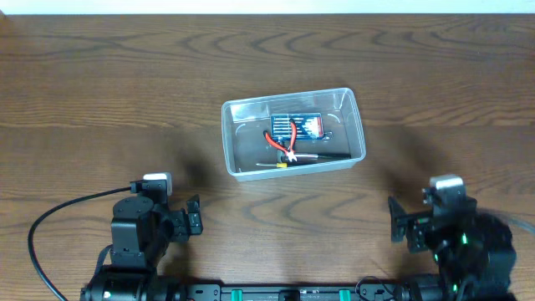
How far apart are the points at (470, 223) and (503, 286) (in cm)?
9.4
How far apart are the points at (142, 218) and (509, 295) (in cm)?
49.7
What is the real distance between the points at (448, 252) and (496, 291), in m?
0.08
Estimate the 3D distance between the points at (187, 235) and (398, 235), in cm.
36.1
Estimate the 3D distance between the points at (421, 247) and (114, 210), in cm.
48.5
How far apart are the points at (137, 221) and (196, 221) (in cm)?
17.0
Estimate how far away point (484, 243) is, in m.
0.47
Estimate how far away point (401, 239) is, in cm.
65.1
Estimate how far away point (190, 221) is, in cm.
68.7
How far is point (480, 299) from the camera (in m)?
0.48
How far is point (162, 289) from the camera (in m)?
0.69
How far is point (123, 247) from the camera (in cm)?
53.7
